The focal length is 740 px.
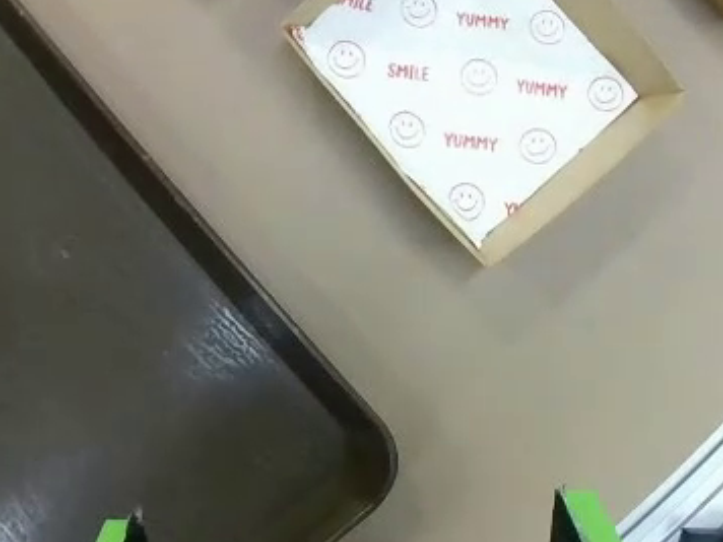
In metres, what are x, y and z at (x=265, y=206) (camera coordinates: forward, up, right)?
(0.346, 0.031, -0.046)

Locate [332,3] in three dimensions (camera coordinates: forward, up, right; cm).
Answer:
(34.1, 13.0, -1.4)

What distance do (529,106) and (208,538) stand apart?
0.875ft

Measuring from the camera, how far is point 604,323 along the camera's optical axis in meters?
0.353

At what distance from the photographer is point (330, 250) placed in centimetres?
34.8

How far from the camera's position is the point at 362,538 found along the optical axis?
0.352 metres

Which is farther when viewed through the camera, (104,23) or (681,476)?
(681,476)

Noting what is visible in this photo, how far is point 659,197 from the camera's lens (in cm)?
35.3

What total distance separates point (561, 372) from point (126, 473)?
0.221 meters

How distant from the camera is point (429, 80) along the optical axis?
346 mm

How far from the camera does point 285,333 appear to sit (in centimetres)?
33.8

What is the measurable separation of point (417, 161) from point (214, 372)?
0.458 feet

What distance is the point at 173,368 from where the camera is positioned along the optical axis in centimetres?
34.3

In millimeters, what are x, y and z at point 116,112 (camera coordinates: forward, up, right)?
(342, 78, -119)

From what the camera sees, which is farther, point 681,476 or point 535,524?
point 681,476

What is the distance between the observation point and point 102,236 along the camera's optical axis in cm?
34.0

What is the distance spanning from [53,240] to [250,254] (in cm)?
9.9

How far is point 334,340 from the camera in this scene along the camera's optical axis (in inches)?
13.73

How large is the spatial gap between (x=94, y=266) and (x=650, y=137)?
0.284 meters

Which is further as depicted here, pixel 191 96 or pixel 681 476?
pixel 681 476

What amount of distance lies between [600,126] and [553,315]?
97 millimetres
